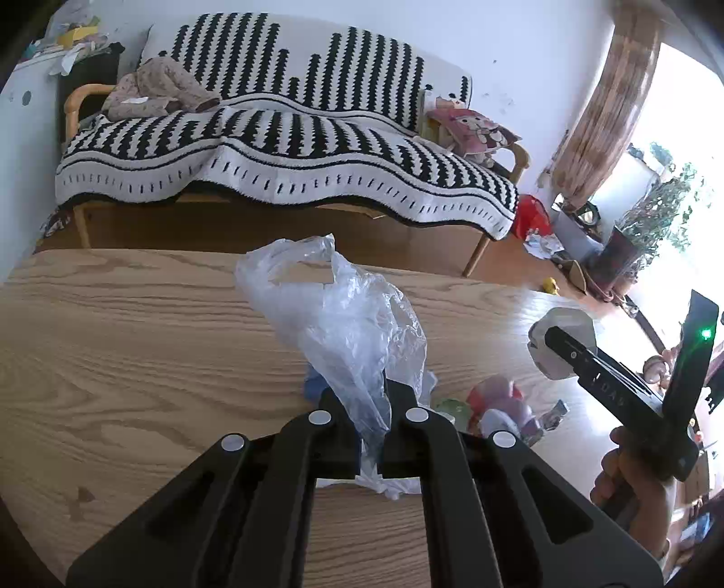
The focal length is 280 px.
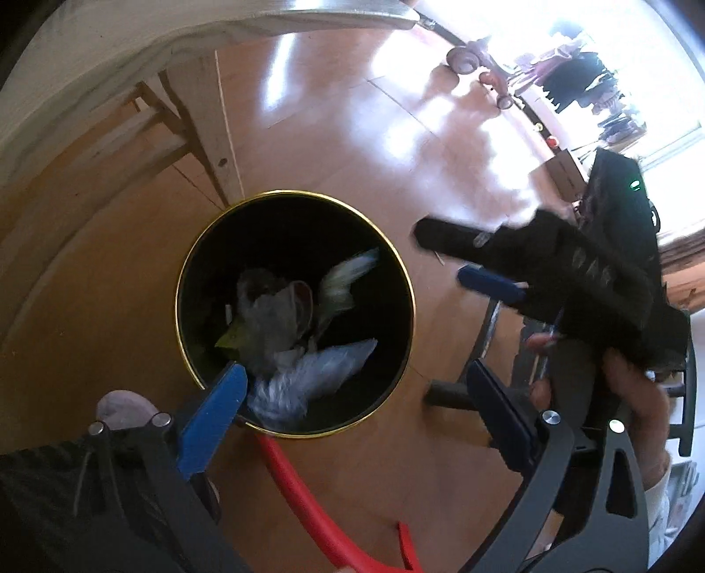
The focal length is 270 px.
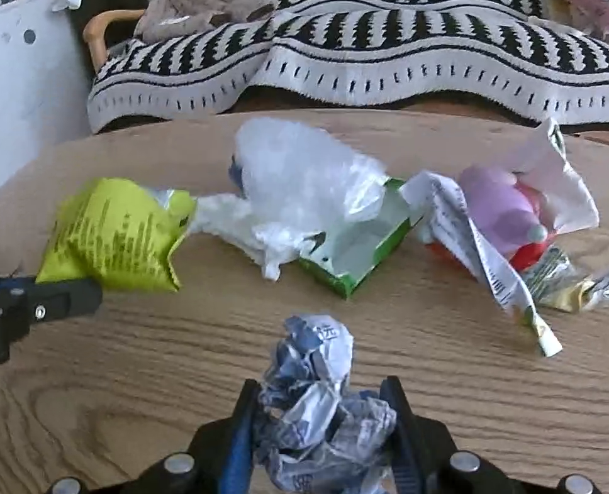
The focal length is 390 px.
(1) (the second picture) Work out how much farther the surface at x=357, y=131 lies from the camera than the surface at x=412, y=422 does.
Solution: Around 161 mm.
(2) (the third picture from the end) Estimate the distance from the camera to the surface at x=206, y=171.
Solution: Around 554 mm.
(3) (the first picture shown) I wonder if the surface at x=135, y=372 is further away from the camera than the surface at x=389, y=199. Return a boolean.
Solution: False
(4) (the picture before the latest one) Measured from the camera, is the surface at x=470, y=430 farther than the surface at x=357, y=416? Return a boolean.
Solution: True
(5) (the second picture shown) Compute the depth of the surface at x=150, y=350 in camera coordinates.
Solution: Around 396 mm.
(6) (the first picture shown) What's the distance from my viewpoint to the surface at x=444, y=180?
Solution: Around 807 mm.
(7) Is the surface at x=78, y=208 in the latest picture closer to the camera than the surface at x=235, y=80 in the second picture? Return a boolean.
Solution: True
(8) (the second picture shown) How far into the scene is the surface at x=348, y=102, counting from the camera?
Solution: Around 799 mm.
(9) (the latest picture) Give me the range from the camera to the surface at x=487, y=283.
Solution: Around 163 mm.
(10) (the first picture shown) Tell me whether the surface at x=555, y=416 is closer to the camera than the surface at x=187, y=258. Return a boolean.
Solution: True
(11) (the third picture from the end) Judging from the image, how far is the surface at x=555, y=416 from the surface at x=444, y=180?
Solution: Around 758 mm.
